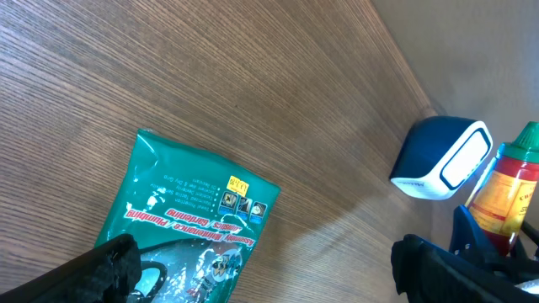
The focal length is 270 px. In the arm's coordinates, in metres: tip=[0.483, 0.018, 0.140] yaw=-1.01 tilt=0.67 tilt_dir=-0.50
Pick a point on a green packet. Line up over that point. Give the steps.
Green packet: pixel (194, 204)
Spot straight below the gripper: (166, 173)
Gap right in the image ≈ 0.019 m
Gap up in the image ≈ -0.027 m
Image right, in the arm's axes = (cos(yaw), sin(yaw)) = (cos(-1.01), sin(-1.01)) = (0.532, -0.847)
Image up, in the arm's axes = (-sin(yaw), cos(yaw)) = (0.847, 0.532)
Move = gap right × image right + gap up × image up = 0.019 × (0.532, -0.847) + (-0.027) × (0.847, 0.532) = (-0.013, -0.030) m
Target = tip + move = (0.483, 0.018) + (-0.013, -0.030) = (0.470, -0.012) m
Distance to move = √((-0.013)² + (-0.030)²) = 0.033 m
Lined up to begin with (within 0.02 m)? 0.033 ≥ 0.02, so no
